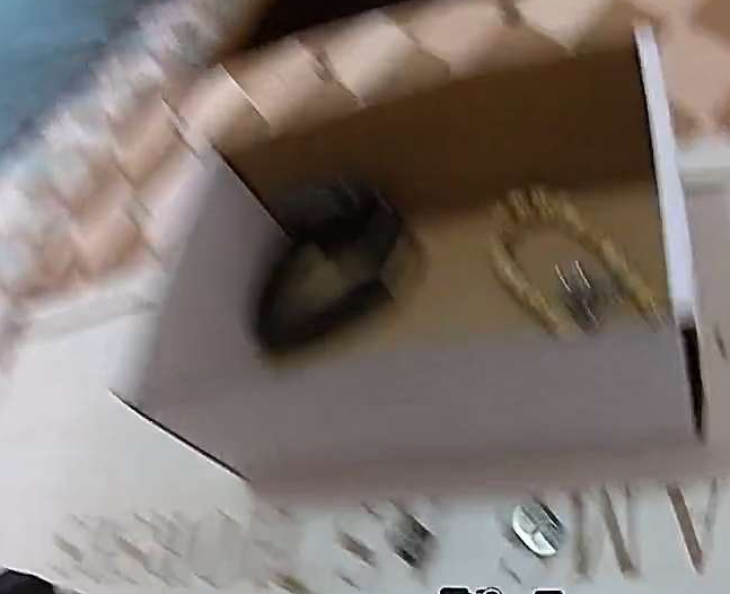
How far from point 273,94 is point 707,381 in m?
0.34

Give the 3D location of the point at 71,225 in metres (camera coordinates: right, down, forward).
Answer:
(-0.220, -0.061, 0.489)

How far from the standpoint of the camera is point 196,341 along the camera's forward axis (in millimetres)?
264

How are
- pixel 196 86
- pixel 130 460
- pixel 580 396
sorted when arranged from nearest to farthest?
1. pixel 580 396
2. pixel 130 460
3. pixel 196 86

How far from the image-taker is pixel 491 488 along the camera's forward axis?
224 mm

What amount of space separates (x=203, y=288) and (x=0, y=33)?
1.429 ft

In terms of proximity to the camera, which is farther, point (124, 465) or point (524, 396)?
point (124, 465)

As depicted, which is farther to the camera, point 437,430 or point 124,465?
point 124,465

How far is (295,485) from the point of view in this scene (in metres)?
0.26

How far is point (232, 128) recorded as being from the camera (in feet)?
1.46

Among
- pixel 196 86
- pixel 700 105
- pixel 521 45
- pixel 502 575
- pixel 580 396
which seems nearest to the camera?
pixel 580 396

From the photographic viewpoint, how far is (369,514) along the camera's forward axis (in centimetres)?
24.0

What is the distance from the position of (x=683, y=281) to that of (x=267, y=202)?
20.2cm

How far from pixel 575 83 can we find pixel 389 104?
7.0 centimetres

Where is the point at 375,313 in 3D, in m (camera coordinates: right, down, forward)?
(0.004, 0.007, 0.290)

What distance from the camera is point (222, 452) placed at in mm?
254

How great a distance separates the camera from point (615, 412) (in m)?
0.19

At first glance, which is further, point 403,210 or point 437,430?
point 403,210

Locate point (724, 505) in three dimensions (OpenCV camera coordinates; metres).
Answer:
(0.108, 0.061, 0.183)

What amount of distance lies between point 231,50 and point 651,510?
698 millimetres

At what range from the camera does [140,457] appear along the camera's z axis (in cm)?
31.4

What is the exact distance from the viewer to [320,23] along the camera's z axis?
1.52 m

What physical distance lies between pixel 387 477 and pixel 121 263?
253 mm
